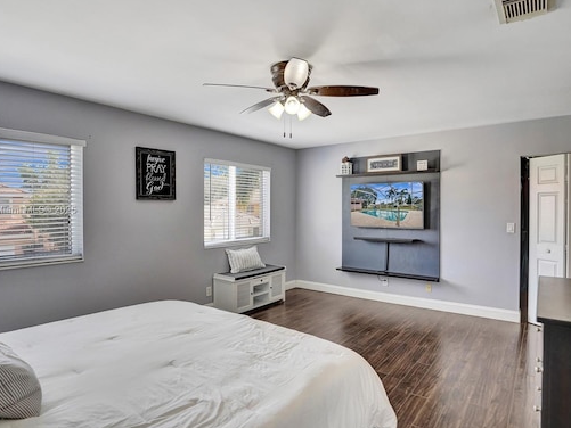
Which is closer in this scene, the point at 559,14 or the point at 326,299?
the point at 559,14

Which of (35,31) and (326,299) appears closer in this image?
(35,31)

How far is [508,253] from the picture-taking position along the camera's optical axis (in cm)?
426

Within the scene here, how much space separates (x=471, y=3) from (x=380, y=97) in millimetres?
1531

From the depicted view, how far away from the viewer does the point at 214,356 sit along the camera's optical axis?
1858 millimetres

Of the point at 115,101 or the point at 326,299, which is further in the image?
the point at 326,299

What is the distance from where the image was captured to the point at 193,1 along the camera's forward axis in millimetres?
1810

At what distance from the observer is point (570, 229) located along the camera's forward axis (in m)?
3.72

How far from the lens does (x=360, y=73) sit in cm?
269

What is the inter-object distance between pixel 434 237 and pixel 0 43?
5020 mm

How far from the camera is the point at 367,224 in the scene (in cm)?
539

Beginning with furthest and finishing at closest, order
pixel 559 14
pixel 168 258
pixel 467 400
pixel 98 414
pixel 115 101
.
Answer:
pixel 168 258, pixel 115 101, pixel 467 400, pixel 559 14, pixel 98 414

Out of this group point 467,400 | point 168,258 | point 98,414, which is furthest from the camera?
point 168,258

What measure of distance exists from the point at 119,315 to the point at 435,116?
12.8 ft

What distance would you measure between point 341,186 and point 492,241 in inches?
94.8

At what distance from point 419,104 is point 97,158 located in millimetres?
3435

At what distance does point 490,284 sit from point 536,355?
1274 mm

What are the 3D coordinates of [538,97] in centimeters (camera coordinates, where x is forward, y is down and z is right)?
(327, -117, 253)

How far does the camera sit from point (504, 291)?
14.1 ft

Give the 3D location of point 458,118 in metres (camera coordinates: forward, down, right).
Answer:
(4.11, -1.19, 2.16)

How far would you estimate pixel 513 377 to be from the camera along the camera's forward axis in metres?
2.85

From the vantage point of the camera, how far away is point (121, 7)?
1.87 metres

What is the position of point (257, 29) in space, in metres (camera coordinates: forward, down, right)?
(2.05, -1.14, -0.17)
